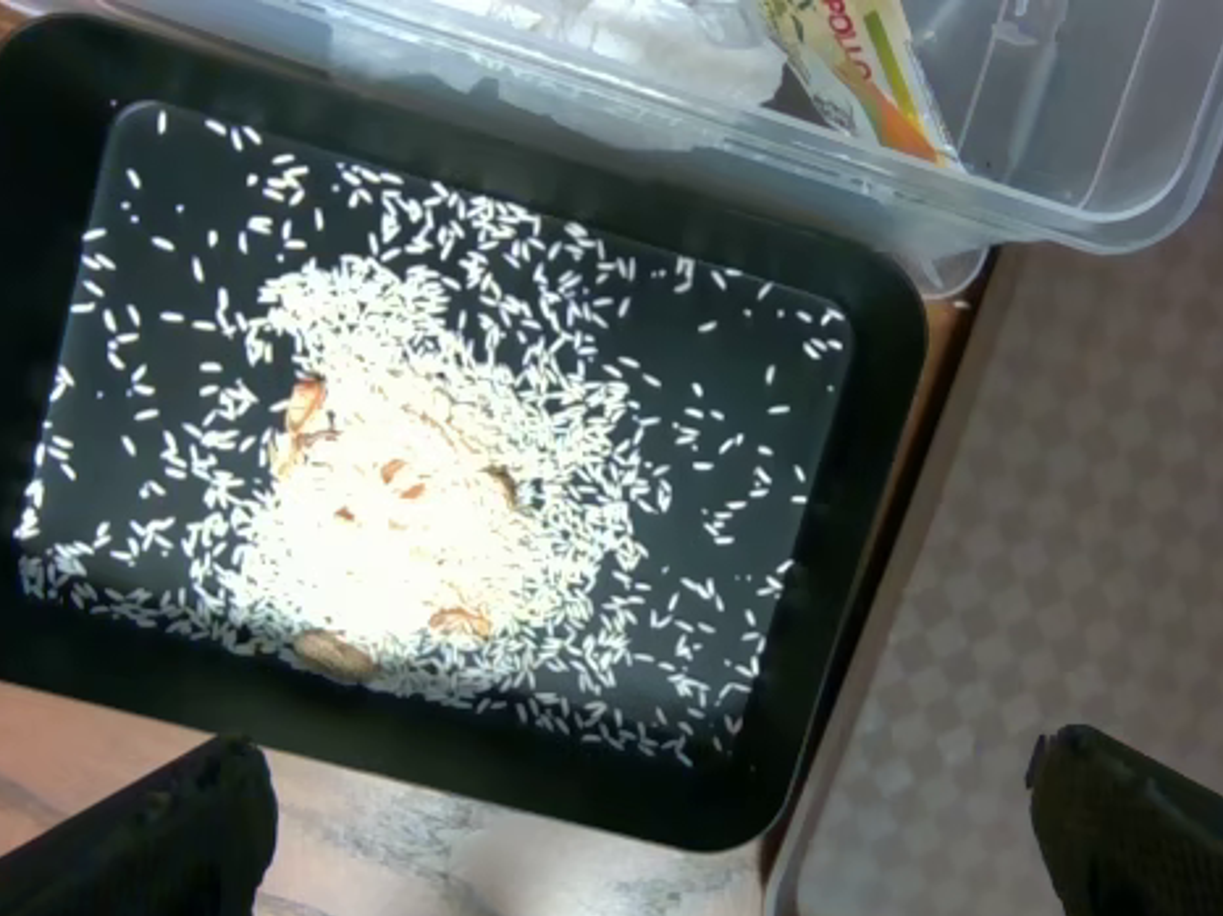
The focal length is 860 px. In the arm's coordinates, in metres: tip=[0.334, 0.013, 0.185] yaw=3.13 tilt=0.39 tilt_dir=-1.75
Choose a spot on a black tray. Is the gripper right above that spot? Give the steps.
Black tray: pixel (77, 69)
Spot straight below the gripper: (604, 532)
Error right in the picture ~ -0.154 m
Error up in the picture ~ 0.138 m
Picture right, in the arm's axes = (cos(yaw), sin(yaw)) = (cos(3.13), sin(3.13)) = (-1.000, 0.012)
Picture up, in the arm's axes = (-sin(yaw), cos(yaw)) = (-0.012, -1.000)
Move = error right * picture right + error up * picture up = -0.154 * (-1.000, 0.012) + 0.138 * (-0.012, -1.000) = (0.152, -0.140) m
Goal = tip + move = (0.334, 0.013) + (0.152, -0.140) = (0.486, -0.127) m
Length of the move = sqrt(0.152**2 + (-0.140)**2) = 0.207 m
Lined up (within 0.02 m)? 0.207 >= 0.02, so no
